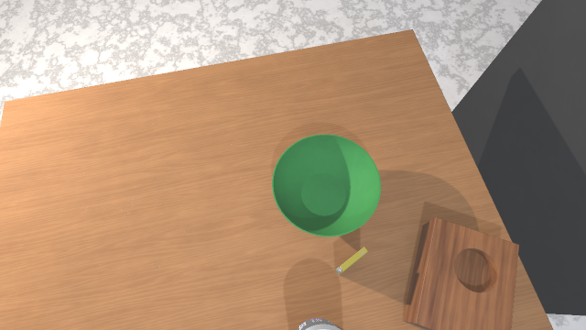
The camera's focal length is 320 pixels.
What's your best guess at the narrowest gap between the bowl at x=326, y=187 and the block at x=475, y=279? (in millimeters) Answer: 77
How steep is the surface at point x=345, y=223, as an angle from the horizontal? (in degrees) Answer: 52
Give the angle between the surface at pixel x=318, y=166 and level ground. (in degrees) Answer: 45
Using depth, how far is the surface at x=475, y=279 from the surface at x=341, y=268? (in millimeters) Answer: 170
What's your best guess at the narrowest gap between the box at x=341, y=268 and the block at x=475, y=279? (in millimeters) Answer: 72
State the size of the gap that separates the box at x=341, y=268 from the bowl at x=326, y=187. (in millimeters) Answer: 22
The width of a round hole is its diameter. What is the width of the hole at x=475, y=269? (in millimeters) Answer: 52
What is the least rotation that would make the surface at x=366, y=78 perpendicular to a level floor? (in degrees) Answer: 90
